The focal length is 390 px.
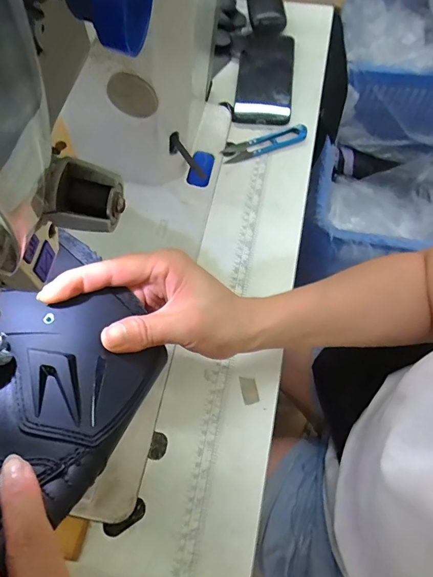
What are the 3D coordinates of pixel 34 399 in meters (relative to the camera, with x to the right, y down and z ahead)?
(-0.098, 0.060, 0.208)

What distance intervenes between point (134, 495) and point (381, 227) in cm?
77.7

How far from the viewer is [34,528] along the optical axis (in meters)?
0.162

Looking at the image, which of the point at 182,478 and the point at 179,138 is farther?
the point at 179,138

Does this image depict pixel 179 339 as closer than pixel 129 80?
Yes

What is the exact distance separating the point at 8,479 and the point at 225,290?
16.3cm

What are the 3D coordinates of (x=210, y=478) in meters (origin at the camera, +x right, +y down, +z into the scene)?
(-0.006, 0.180, 0.367)

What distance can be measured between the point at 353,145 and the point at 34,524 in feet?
3.287

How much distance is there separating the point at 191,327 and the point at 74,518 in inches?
9.80

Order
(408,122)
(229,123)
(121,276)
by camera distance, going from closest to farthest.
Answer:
(121,276) < (229,123) < (408,122)

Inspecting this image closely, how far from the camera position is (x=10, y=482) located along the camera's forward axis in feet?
0.586

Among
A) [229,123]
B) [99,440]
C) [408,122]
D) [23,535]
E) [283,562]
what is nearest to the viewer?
[23,535]

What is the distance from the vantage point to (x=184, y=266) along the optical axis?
0.255m

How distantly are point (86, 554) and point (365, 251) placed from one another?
571 millimetres

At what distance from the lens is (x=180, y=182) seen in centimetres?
48.7

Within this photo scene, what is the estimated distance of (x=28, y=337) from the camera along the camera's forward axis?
22.0 cm

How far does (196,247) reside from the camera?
46.3 cm

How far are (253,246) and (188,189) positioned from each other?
0.113 meters

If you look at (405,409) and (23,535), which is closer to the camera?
(23,535)

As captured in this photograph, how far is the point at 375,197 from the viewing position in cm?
95.1

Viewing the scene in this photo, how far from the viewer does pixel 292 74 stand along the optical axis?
1.872 ft

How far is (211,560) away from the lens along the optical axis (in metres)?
0.343

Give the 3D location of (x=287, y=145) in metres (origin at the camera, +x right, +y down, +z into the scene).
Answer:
(0.095, -0.190, 0.513)
